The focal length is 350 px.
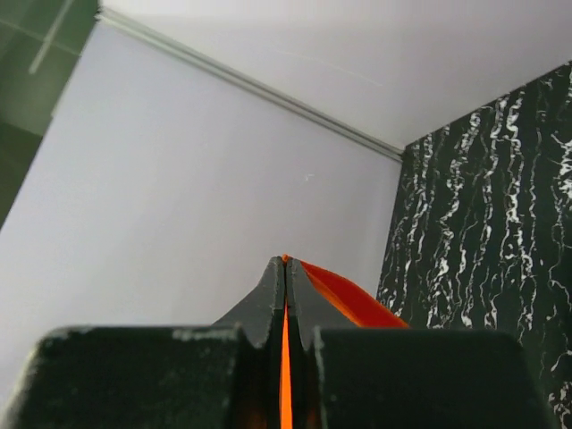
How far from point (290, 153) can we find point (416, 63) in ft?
1.34

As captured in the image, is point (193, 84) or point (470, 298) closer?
point (470, 298)

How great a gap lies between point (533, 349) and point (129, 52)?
1.09 meters

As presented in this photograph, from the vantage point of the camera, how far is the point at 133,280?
0.83 meters

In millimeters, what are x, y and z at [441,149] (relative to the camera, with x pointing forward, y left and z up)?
(954, -415, 188)

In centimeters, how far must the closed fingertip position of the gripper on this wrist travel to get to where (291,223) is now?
84.7

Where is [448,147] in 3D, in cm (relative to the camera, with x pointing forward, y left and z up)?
(92.8, -42.3, 18.8)

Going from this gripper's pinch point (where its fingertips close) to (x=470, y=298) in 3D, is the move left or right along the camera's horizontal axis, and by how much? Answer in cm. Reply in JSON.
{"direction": "right", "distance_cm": 36.9}

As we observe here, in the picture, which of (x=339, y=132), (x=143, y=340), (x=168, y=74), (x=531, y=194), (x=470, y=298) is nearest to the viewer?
(x=143, y=340)

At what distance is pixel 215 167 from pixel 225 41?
314 millimetres

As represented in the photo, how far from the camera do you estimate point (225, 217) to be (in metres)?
0.93

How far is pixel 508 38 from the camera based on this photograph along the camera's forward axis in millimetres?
670

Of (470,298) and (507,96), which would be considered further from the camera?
(507,96)

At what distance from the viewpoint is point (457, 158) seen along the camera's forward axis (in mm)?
881

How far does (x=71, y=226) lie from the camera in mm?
796

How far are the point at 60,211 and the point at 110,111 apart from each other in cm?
27.2

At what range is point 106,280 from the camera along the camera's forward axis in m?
0.81

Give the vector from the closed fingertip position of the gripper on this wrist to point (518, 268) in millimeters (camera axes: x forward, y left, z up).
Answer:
(483, -420, -72)

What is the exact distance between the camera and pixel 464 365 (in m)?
0.03

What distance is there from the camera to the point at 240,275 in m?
0.92

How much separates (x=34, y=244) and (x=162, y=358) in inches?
36.22

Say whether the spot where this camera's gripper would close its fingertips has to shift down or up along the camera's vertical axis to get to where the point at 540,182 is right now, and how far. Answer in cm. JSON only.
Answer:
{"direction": "up", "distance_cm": 8.6}

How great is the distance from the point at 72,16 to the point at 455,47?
1846 mm

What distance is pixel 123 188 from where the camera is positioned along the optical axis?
850 millimetres

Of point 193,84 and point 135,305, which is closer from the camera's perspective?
point 135,305

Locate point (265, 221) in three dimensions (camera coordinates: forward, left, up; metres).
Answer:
(0.969, 0.065, -0.008)

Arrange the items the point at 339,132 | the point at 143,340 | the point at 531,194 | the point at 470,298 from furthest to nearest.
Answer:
1. the point at 339,132
2. the point at 470,298
3. the point at 531,194
4. the point at 143,340
